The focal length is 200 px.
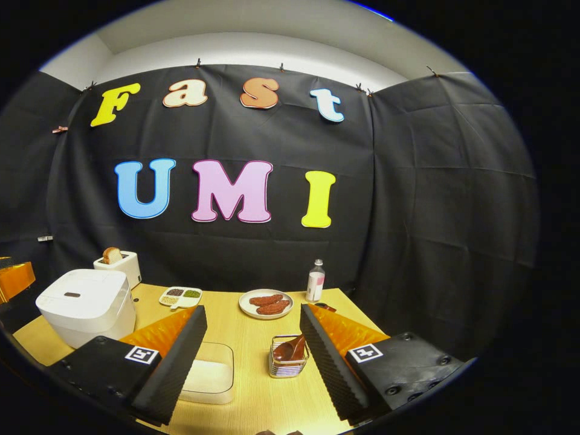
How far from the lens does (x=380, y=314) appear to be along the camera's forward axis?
85.9 centimetres

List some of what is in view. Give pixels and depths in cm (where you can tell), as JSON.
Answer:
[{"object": "rice box", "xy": [211, 371]}, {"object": "desk", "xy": [240, 324], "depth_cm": 52.0}, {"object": "shut rice cooker", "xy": [87, 304]}, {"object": "chopstick holder", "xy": [289, 357], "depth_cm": 31.1}]

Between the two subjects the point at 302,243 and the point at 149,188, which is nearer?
the point at 149,188

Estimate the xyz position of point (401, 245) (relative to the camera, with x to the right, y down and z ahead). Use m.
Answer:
(0.585, 0.154, 0.877)

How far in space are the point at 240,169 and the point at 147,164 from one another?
44.0cm

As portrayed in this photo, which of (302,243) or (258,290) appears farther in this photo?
(302,243)

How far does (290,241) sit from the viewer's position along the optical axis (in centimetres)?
91.9

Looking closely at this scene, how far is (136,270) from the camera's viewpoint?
623mm

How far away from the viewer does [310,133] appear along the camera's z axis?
0.922 metres

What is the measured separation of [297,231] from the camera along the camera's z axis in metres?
0.926

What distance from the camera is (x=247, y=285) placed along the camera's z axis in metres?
0.868

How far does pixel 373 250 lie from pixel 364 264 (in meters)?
0.111

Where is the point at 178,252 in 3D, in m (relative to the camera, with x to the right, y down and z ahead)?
(-0.498, 0.183, 0.761)

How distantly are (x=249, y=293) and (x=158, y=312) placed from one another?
0.366 meters

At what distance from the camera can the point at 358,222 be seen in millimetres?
1042

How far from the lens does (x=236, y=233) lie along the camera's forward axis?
0.837 m

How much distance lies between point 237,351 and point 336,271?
73.9 cm

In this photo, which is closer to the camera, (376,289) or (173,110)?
(173,110)
